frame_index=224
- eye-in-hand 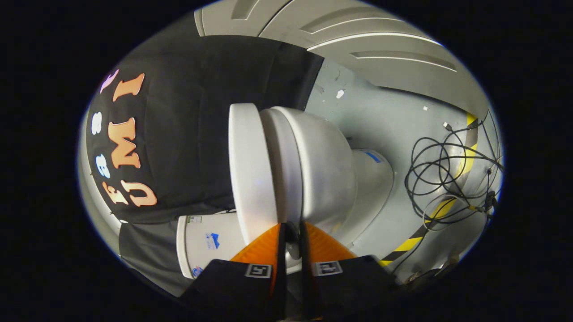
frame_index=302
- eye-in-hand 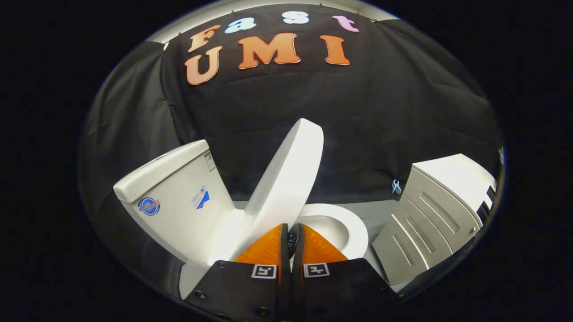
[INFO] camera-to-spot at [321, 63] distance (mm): 665
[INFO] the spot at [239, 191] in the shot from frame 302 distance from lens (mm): 1105
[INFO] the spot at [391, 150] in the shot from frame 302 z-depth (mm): 896
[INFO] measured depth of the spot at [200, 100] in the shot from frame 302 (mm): 783
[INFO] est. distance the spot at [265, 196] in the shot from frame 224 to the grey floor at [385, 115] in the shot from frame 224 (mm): 381
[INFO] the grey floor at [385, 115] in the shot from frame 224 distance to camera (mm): 308
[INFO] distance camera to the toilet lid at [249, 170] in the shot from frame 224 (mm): 108
